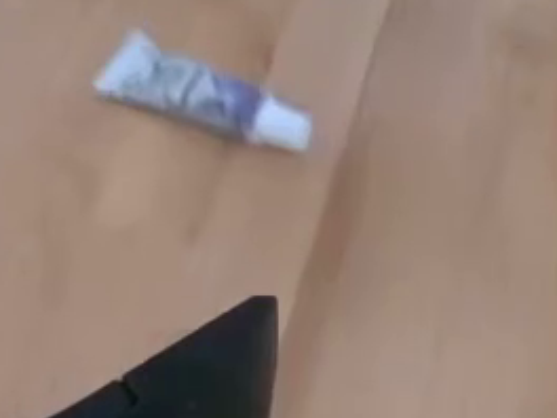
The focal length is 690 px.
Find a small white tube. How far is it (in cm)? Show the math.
Pixel: (152, 79)
Opposite edges: (198, 124), (215, 69)
Size in pixels = sqrt((215 - 198)^2 + (124 - 69)^2) = 58 px
Real size: about 2.5 cm
Distance from the camera = focal length * real size / size in pixels = 690 * 2.5 / 58 = 29.7 cm
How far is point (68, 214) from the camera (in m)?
0.282
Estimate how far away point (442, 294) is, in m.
0.283
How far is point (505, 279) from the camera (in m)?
0.289
